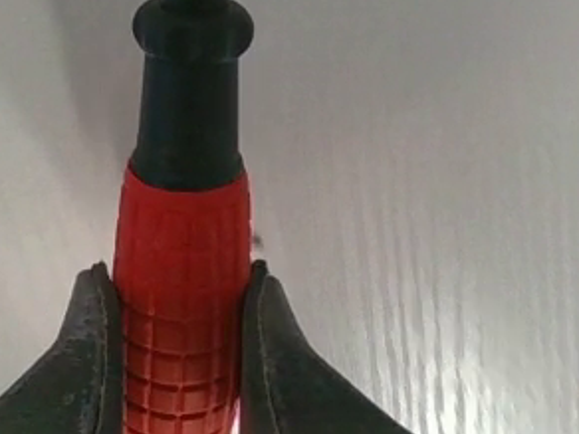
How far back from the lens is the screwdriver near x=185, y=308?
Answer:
129 mm
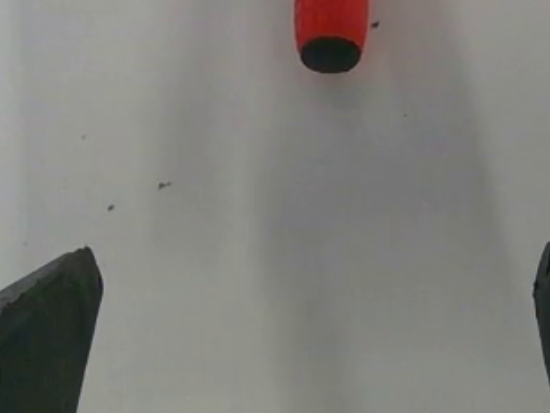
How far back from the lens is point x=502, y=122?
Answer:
222 mm
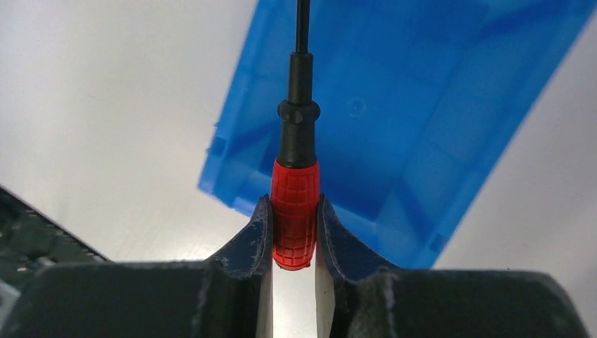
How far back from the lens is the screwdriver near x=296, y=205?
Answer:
130 mm
